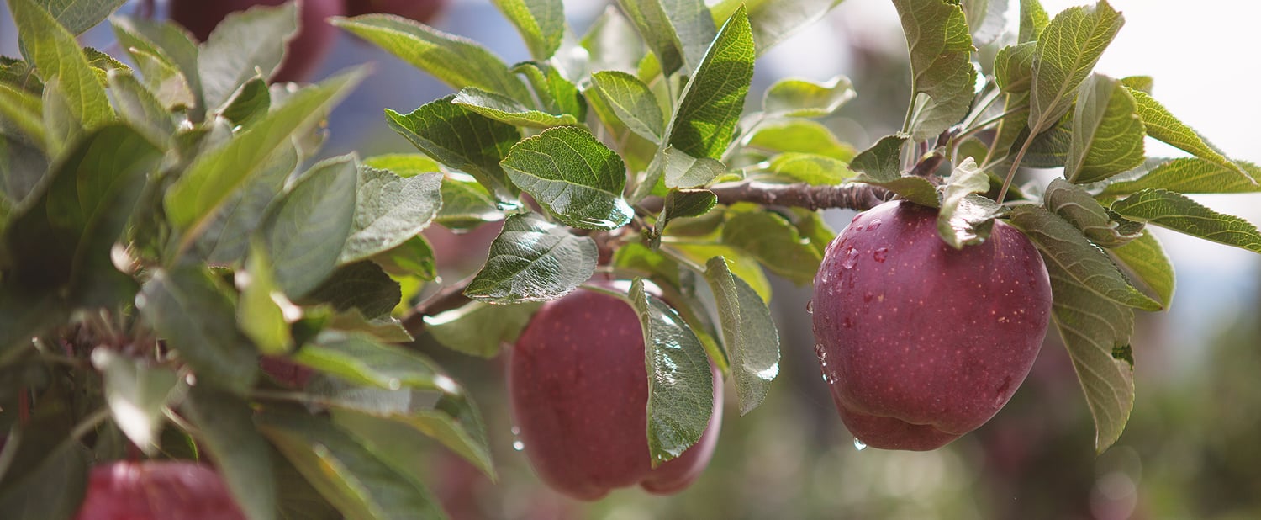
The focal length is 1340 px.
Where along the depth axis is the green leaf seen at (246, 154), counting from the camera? 365 mm
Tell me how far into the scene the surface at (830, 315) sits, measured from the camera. 497 mm
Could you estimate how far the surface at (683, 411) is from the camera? 472 mm
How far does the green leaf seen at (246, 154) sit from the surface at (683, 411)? 183 mm
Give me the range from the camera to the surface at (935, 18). 483 mm
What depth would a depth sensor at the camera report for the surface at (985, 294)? 476 mm
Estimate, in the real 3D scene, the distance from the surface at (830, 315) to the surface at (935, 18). 115 mm
